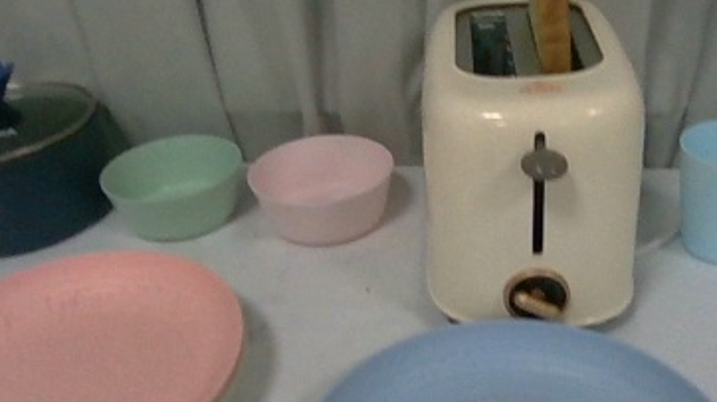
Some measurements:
Assuming the cream toaster at pixel [531, 149] stays put, should the pink plate at pixel [74, 339] be carried down or up in the picture to reach it?
=> Up
Imagine someone sliding the cream toaster at pixel [531, 149] over to the pink plate at pixel [74, 339]. Right or left, in the image?
=> Left
Would the cream toaster at pixel [531, 149] be too wide for fingers opened to 26 centimeters?
=> No
